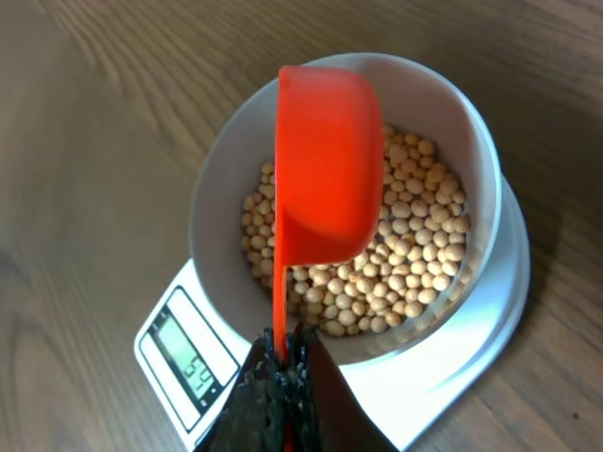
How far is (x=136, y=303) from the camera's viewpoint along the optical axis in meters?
0.289

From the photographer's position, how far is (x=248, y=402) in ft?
0.227

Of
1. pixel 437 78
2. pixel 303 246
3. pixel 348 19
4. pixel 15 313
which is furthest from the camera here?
pixel 15 313

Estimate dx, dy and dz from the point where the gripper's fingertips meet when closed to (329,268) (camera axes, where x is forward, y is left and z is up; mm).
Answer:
(82, -18, 16)

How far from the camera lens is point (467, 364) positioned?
0.165 m

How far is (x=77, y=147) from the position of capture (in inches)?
14.49

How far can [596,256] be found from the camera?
182 millimetres

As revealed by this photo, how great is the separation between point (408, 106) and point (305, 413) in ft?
0.437

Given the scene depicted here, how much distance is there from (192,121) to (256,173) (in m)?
0.139

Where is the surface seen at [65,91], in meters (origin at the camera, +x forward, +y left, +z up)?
(0.401, 0.242, 0.139)

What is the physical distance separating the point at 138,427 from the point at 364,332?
0.608 feet

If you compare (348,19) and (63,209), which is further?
(63,209)

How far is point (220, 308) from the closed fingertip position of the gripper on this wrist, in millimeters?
69

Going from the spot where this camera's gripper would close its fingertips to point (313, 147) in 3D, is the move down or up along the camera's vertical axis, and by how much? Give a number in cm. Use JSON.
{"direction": "up", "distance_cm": 5.5}

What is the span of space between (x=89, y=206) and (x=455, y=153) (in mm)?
300

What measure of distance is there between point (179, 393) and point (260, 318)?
0.347 feet

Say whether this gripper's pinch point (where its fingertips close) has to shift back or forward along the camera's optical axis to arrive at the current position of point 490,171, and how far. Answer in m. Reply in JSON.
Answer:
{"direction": "forward", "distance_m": 0.031}

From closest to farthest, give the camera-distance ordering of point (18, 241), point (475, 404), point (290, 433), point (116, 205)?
point (290, 433)
point (475, 404)
point (116, 205)
point (18, 241)

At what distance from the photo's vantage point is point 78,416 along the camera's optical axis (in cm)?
28.7

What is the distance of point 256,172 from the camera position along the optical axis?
0.197 meters

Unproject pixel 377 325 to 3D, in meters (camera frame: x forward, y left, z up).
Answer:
(0.165, -0.030, -0.040)

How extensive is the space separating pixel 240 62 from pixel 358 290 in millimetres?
211

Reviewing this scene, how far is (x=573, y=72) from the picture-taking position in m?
0.204

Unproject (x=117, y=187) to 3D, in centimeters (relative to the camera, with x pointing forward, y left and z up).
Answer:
(32.9, 15.3, 3.2)

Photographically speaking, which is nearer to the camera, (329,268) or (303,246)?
(303,246)

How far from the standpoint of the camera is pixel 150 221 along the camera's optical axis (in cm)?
30.3

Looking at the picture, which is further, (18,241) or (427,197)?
(18,241)
